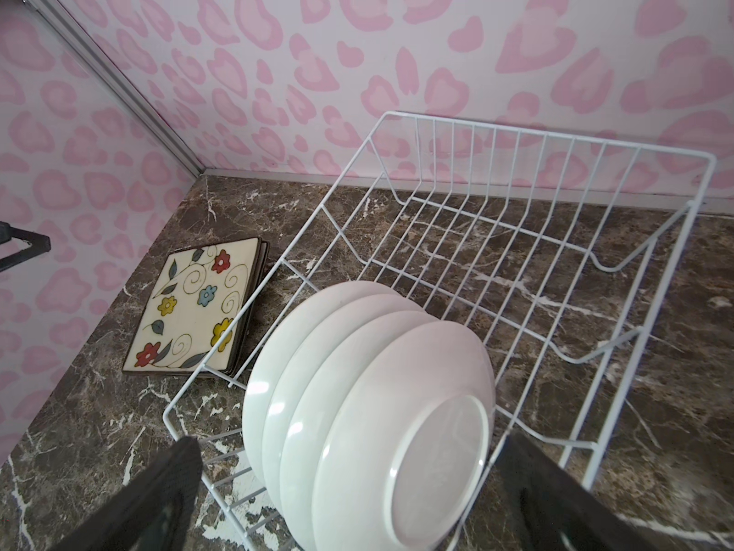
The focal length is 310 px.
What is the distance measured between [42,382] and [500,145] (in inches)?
36.83

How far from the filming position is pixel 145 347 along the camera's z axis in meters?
0.473

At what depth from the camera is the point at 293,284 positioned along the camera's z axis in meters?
0.494

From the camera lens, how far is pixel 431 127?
442 millimetres

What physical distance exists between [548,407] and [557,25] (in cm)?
34.7

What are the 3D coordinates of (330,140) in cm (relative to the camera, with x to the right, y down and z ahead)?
(-6.4, -21.9, 53.4)

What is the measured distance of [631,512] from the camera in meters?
0.273

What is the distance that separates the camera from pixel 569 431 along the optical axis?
1.013 ft

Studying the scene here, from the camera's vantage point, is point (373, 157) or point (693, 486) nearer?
point (693, 486)

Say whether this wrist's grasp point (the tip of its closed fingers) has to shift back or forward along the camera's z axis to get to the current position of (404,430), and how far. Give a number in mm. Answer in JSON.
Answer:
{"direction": "forward", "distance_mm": 98}

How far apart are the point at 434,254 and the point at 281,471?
0.320m

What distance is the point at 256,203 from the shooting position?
61.7 cm

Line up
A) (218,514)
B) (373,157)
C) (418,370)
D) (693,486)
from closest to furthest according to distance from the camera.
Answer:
(418,370)
(693,486)
(218,514)
(373,157)

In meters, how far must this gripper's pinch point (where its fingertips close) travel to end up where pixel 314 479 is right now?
0.121

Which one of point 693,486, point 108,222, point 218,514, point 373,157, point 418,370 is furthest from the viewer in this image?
point 108,222

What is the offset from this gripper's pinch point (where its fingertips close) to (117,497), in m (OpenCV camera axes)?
(-0.050, -0.005, -0.030)

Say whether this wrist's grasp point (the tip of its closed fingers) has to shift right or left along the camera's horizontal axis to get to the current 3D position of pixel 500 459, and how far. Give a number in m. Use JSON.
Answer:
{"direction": "right", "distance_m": 0.047}

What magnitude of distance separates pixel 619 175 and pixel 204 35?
0.604 m

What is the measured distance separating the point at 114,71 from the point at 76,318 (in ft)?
1.569

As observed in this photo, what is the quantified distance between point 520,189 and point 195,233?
2.011 feet

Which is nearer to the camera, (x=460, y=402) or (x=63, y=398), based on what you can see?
(x=460, y=402)

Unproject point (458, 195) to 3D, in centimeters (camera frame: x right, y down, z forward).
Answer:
(13.7, -11.2, 47.7)

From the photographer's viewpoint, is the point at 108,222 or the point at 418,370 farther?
the point at 108,222

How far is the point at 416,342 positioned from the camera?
0.695ft

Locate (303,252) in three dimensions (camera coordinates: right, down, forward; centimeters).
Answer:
(-10.9, -3.6, 51.9)

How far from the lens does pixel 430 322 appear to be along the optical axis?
23.0 centimetres

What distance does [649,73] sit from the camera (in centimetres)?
31.2
